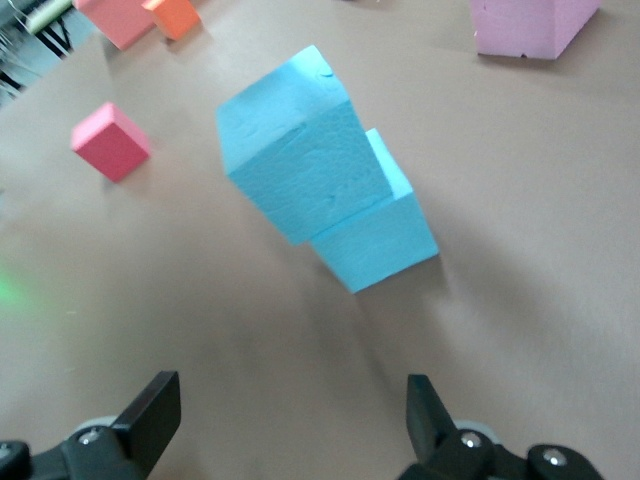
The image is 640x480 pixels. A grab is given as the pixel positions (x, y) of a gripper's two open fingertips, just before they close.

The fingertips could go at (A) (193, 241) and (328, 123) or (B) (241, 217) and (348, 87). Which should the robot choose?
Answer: B

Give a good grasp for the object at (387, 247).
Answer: [[236, 202], [373, 106]]

